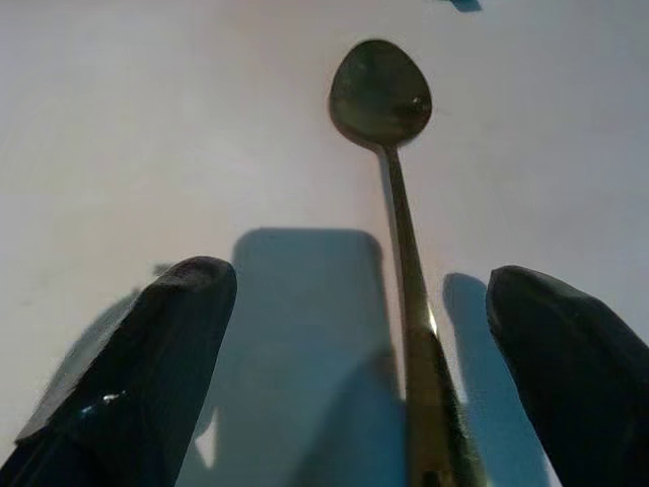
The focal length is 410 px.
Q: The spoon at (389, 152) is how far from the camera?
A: 0.165m.
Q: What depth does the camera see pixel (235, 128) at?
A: 0.179m.
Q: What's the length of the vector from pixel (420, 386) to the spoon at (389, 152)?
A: 0.097m.
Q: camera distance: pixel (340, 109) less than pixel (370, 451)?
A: No.
